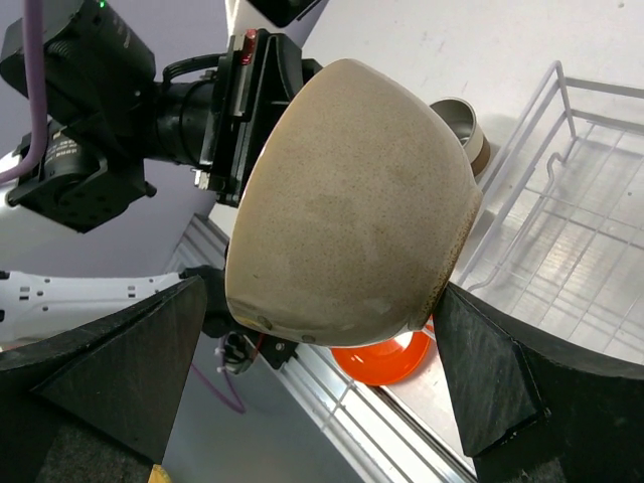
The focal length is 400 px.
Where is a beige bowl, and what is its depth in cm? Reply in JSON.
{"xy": [360, 201], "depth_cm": 11.4}
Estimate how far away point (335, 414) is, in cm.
51.6
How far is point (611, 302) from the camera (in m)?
0.374
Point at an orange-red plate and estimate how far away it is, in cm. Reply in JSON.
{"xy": [378, 364], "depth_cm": 48.9}
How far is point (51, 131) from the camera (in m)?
0.274
